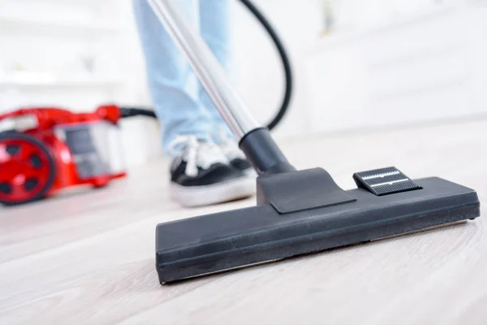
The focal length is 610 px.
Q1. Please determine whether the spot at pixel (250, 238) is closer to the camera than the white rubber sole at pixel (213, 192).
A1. Yes.

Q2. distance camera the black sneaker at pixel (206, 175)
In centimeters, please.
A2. About 90.0 centimeters.

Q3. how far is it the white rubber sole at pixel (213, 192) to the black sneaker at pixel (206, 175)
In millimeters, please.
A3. About 26 millimeters.

